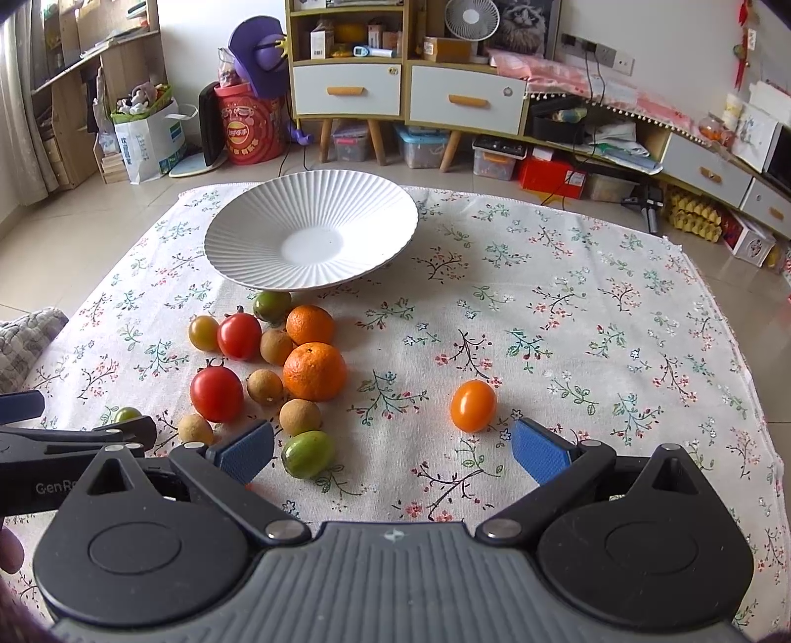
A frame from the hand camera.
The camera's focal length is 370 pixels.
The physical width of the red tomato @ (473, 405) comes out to 30 mm.
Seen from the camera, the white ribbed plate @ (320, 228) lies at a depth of 372 mm.
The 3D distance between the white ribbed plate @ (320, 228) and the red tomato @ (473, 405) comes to 250 mm.
